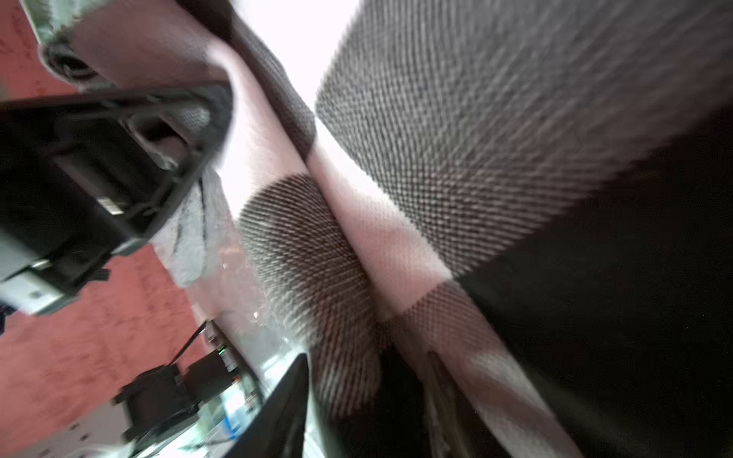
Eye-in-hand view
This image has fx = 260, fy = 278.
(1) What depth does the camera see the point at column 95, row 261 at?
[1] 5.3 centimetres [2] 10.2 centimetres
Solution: 2
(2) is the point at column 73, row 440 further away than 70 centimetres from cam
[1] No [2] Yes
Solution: 1
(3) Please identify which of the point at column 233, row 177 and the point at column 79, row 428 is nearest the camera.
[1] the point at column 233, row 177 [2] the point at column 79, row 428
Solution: 1
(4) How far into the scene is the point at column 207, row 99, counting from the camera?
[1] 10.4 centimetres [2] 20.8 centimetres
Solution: 1
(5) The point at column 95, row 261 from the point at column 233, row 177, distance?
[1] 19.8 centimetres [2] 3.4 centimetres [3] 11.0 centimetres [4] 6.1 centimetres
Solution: 4
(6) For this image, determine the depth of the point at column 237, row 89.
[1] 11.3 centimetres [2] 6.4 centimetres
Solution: 1
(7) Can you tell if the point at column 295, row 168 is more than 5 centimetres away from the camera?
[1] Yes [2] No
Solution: 1
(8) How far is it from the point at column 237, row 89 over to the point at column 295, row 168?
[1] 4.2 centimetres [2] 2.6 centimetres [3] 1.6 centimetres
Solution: 1
